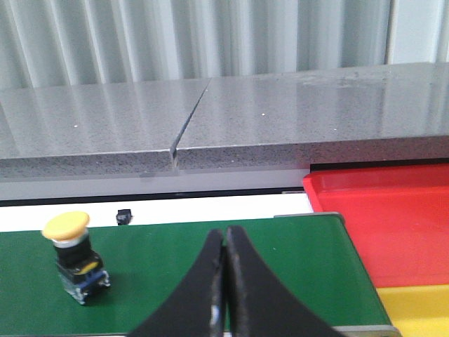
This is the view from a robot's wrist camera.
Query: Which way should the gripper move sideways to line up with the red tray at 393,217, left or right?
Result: right
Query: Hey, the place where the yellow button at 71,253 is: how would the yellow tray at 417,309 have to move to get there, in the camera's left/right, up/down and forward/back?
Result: left: 0.305 m, up: 0.065 m, back: 0.047 m
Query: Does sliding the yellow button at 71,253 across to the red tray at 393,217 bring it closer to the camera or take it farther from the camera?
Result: farther
